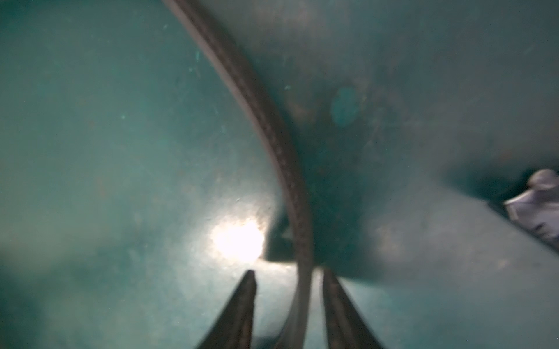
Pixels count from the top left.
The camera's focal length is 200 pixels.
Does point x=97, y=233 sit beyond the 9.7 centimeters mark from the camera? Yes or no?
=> Yes.
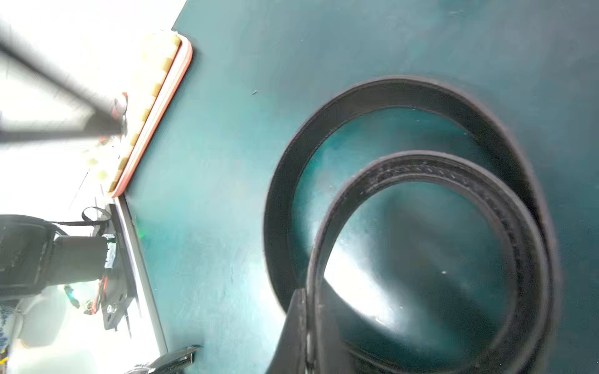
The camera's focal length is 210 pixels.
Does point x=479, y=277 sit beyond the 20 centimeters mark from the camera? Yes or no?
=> No.
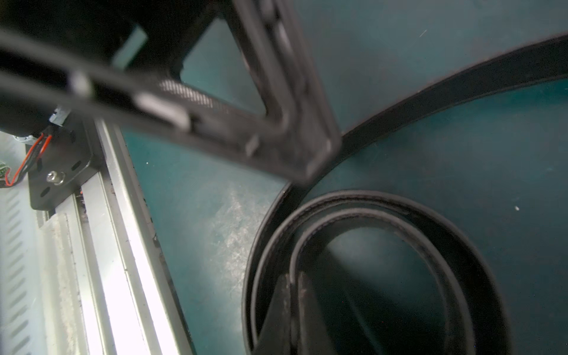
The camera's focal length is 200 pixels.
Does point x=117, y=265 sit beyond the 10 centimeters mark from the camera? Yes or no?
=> Yes.
